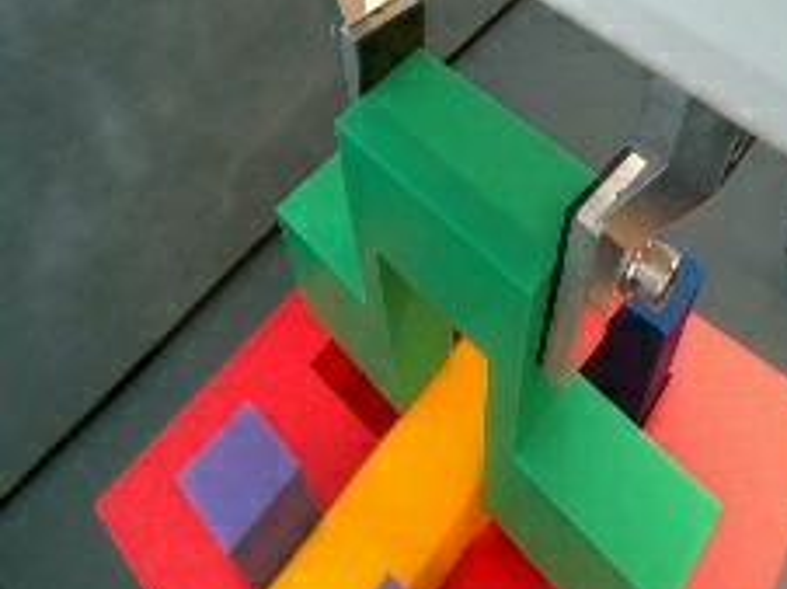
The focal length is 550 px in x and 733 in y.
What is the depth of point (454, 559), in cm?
20.8
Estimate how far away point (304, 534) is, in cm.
20.1
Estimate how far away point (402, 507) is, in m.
0.197
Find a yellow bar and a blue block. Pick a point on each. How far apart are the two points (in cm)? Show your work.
Yellow bar: at (384, 559), depth ~ 18.9 cm
Blue block: at (642, 343), depth ~ 19.8 cm
Gap across the image ~ 10.9 cm
Depth gap = 19.8 - 18.9 = 0.9 cm
Distance = sqrt(gap across the image**2 + depth gap**2) = sqrt(10.9**2 + 0.9**2) = 10.9 cm
